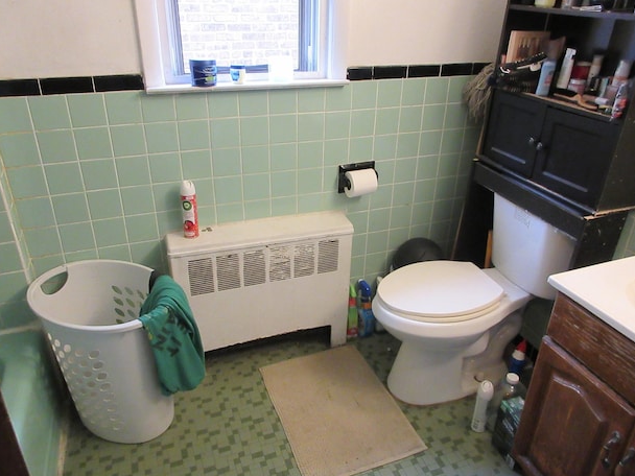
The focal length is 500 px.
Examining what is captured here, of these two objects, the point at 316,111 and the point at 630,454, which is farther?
the point at 316,111

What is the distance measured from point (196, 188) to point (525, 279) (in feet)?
4.13

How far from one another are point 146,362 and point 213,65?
1001 mm

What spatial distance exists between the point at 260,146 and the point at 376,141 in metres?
0.48

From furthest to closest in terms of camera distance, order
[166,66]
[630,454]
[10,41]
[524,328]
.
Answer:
1. [524,328]
2. [166,66]
3. [10,41]
4. [630,454]

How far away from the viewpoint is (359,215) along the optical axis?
6.96 feet

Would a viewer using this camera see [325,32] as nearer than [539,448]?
No

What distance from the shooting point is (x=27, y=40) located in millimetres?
1454

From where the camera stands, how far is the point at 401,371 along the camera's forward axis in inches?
76.3

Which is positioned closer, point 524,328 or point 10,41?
point 10,41

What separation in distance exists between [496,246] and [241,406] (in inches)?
46.2

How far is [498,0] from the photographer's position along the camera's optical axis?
190cm

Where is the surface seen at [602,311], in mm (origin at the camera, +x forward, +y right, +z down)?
(1178, 675, 174)

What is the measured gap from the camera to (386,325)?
1.77m

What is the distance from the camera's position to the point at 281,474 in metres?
1.65

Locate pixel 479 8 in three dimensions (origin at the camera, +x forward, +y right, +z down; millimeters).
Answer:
(1892, 622, -878)

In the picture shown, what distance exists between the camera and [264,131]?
1819 mm

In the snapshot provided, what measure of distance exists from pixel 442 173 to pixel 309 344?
0.96m

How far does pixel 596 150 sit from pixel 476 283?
62 centimetres

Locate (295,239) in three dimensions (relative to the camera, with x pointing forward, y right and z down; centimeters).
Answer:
(189, -9, 1)

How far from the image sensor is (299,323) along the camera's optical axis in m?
2.09

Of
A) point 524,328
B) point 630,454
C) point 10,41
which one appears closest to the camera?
point 630,454

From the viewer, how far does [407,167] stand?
2092 millimetres
